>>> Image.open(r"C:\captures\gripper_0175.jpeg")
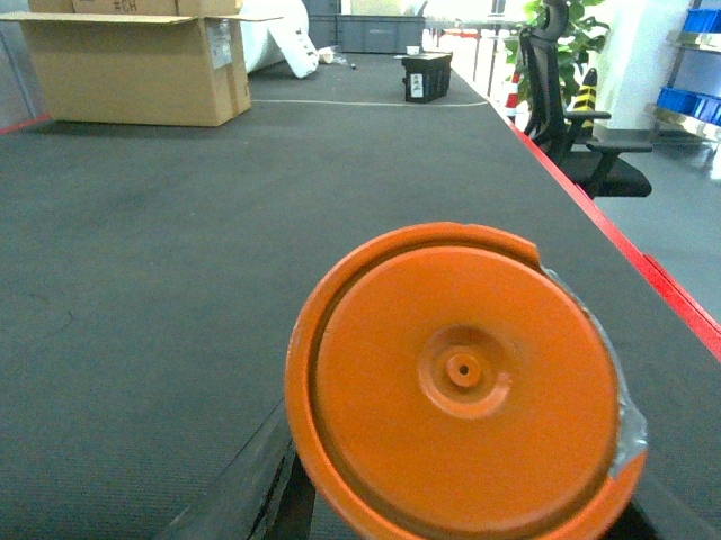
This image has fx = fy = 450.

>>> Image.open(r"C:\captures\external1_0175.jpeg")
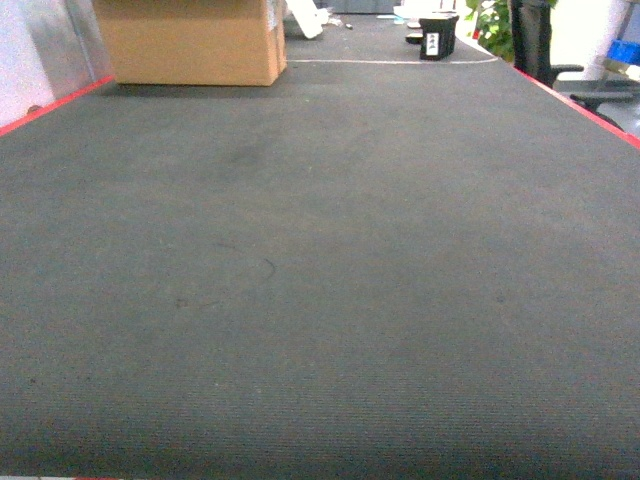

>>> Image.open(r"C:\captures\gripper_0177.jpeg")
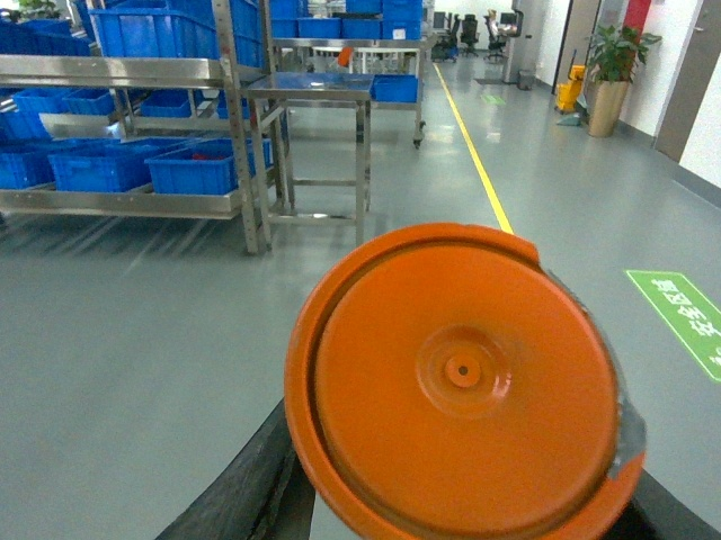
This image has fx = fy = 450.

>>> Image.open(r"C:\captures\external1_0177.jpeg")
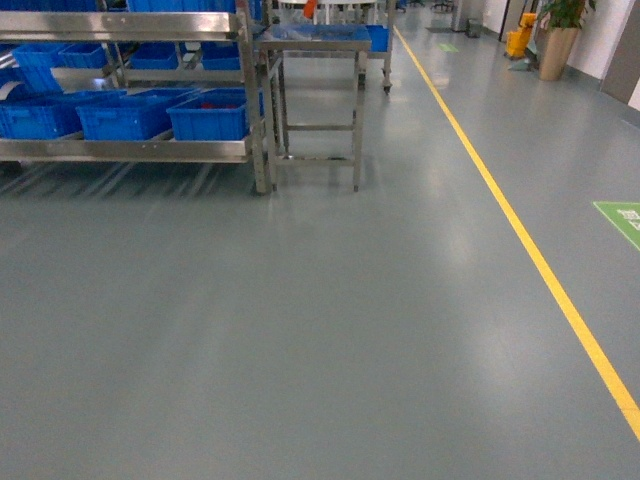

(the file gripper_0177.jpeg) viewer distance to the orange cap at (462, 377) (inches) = 2.6
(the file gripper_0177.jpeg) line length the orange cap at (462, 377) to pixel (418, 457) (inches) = 0.5
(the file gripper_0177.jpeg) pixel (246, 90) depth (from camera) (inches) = 74.9
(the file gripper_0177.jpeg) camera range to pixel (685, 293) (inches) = 80.2
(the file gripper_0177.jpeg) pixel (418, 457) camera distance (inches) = 2.6
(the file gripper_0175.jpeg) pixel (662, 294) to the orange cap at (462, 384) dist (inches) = 22.4
